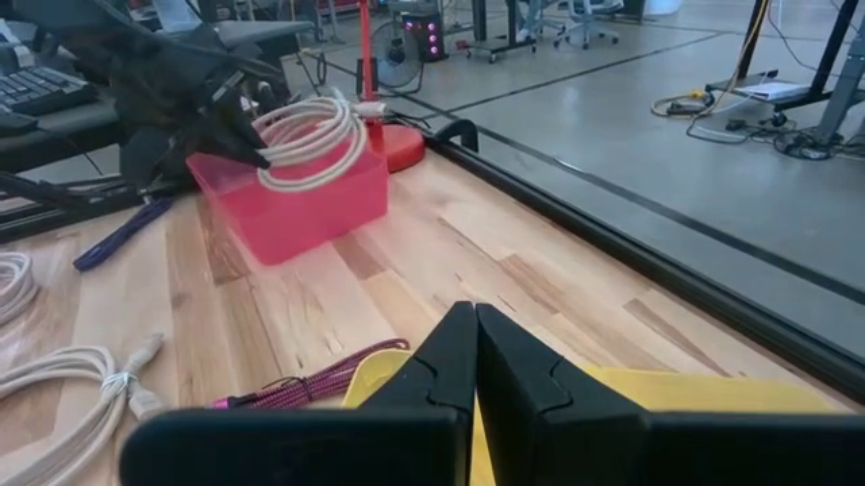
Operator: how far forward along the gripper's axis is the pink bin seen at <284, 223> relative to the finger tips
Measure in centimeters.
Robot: about 34.3 centimeters
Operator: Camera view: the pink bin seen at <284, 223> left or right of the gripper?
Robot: left
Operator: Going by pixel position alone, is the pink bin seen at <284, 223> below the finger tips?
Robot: no
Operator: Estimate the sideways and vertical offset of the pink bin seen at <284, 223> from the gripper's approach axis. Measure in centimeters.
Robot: left: 16.7 centimeters / down: 8.2 centimeters
